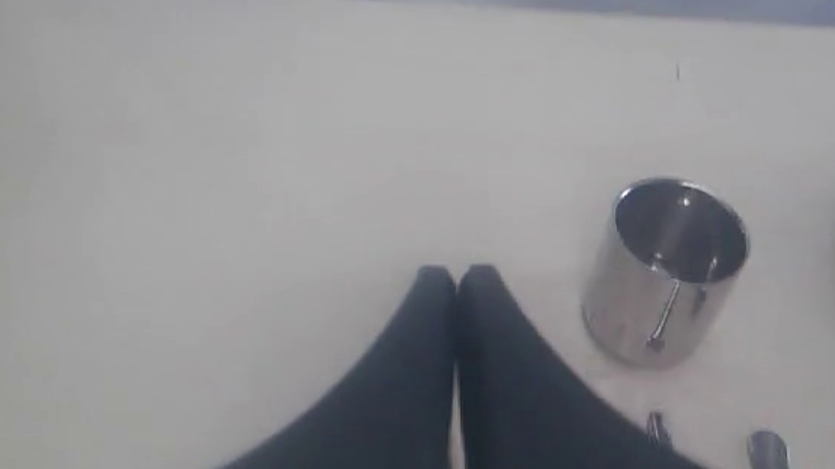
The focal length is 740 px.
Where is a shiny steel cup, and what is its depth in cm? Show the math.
Location: (673, 253)
Endpoints: (618, 356), (702, 188)
Apparent size = √((702 − 618)² + (356 − 188)²) = 188 px
Physical size ≈ 10.0 cm
Depth = focal length × physical size / apparent size = 740 × 10.0 / 188 = 39.4 cm
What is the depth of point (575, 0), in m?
0.888
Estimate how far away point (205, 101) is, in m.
0.516
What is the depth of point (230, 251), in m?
0.428
